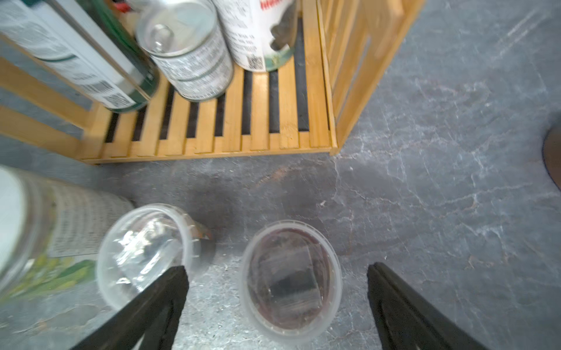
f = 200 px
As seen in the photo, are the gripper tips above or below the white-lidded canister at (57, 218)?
Below.

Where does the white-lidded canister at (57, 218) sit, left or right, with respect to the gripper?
Left.

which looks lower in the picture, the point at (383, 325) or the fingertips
The point at (383, 325).

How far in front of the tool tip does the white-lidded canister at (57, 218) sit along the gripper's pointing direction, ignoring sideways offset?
4.3 cm.

